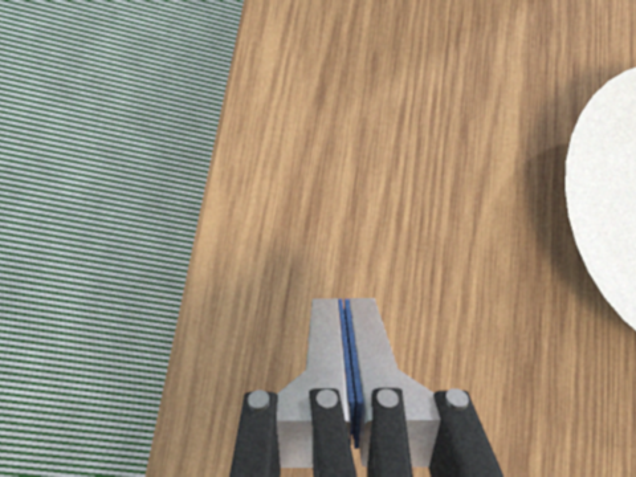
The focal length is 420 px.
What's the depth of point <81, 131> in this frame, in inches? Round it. ~31 inches
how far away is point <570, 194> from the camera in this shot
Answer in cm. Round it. ~19 centimeters
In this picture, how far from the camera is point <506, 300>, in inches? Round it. ~8 inches
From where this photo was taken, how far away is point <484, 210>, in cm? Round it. ~20 centimeters
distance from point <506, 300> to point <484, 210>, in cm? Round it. ~4 centimeters
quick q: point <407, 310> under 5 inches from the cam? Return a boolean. False
